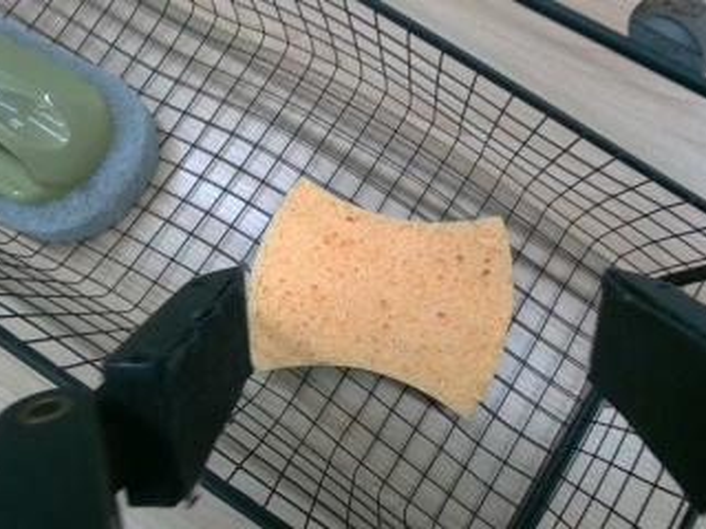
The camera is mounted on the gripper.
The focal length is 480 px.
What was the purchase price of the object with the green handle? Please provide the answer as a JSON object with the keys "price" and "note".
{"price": null, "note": "The purchase price cannot be determined from the photo."}
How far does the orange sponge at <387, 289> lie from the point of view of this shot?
7.2 in
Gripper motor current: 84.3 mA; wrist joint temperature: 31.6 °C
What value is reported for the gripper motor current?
84.3 mA
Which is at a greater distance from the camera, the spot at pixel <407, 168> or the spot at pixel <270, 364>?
the spot at pixel <407, 168>
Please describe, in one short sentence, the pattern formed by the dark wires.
The dark wires form a criss-crossing grid.
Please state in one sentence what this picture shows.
The picture shows a pale orange sponge lying in a dark wire basket between two black gripper fingers, with a green-handled scrubber at the upper left.
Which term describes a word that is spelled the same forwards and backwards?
A palindrome
